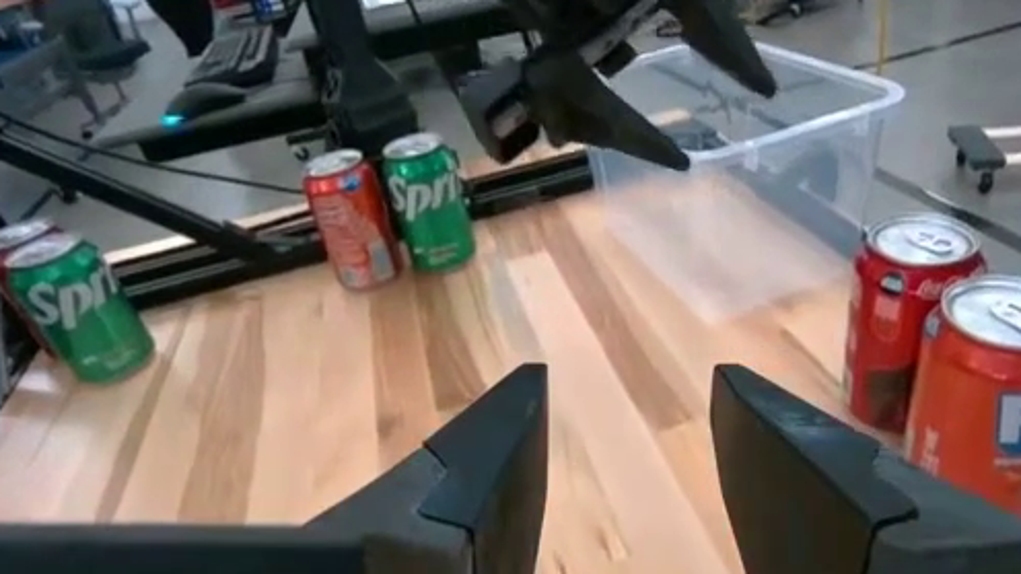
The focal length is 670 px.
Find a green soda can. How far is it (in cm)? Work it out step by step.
Pixel: (71, 297)
Opposite edges: (35, 241), (121, 379)
Size in the image = sqrt((121 - 35)^2 + (379 - 241)^2) = 163 px
Actual size ≈ 13.3 cm
Distance from the camera = focal length * actual size / size in the image = 670 * 13.3 / 163 = 54.7 cm
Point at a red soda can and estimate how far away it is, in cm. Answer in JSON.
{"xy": [3, 243], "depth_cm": 56.0}
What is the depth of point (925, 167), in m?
2.49
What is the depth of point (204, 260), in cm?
72.3
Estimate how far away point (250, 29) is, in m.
1.48
